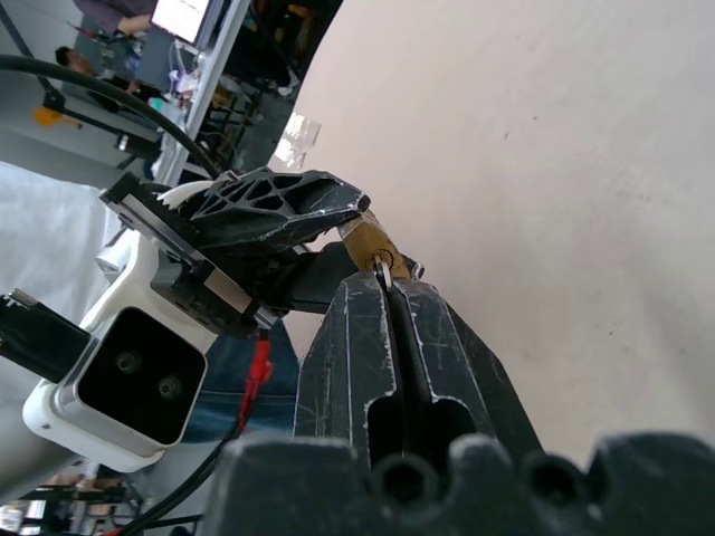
Can you tell if pixel (153,449) is closer to the camera than pixel (588,331)? (yes/no) Answer: Yes
Tell me the distance between pixel (588,331) and pixel (153,449). No need to be exact. Answer: The 3D distance between pixel (588,331) and pixel (153,449) comes to 0.16 meters.
Of pixel (409,109) and pixel (222,472), which lies nearer to the camera? Answer: Checking pixel (409,109) against pixel (222,472), the one with less depth is pixel (222,472).
Pixel (650,260) or pixel (474,260), which one's closer? Answer: Measured from the camera, the closer of pixel (474,260) and pixel (650,260) is pixel (650,260).
From the camera, how far is pixel (384,256)? No need to be exact. Answer: Relative to the camera, pixel (384,256) sits at a depth of 0.11 meters.
